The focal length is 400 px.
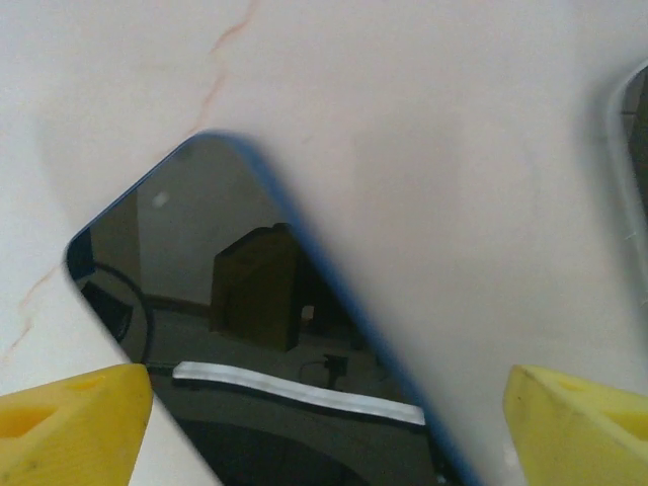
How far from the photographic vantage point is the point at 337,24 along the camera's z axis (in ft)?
0.335

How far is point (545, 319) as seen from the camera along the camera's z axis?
10.6cm

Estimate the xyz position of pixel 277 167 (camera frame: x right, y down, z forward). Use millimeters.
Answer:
(-12, -21, 112)

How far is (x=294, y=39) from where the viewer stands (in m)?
0.105

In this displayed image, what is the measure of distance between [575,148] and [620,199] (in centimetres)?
1.7

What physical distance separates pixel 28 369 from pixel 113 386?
92mm

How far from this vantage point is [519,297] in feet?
0.349

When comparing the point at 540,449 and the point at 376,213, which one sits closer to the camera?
the point at 540,449

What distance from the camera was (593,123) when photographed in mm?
95

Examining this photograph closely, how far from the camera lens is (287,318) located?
11.1 cm

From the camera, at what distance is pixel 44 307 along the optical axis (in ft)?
0.451

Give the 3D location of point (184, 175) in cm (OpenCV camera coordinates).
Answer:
(-3.7, -1.8, 10.8)

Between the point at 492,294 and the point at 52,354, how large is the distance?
0.149 m

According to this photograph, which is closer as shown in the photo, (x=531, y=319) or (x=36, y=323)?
(x=531, y=319)

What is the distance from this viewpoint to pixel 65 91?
12.0cm

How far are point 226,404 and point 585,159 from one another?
0.120 m

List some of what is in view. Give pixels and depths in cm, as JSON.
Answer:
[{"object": "screen-up blue phone", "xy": [204, 254], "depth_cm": 11.2}]

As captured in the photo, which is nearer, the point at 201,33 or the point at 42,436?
the point at 42,436
